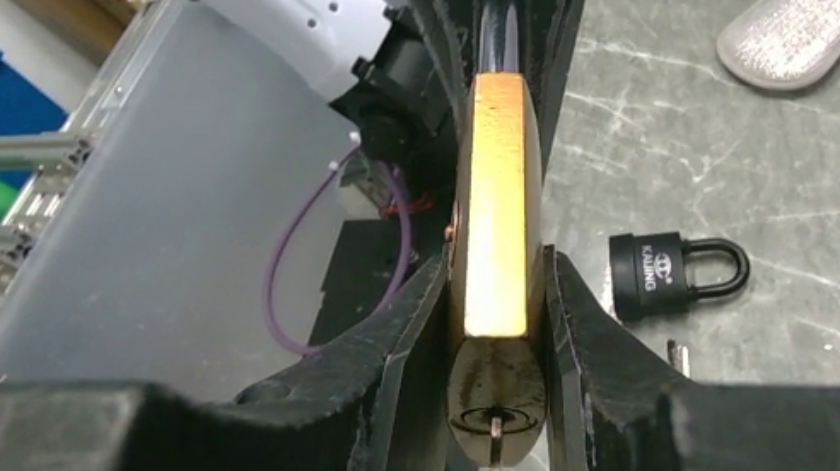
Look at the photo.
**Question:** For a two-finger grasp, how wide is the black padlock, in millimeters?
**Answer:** 51

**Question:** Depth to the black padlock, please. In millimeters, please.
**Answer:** 426

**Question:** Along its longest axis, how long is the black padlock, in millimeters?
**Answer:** 86

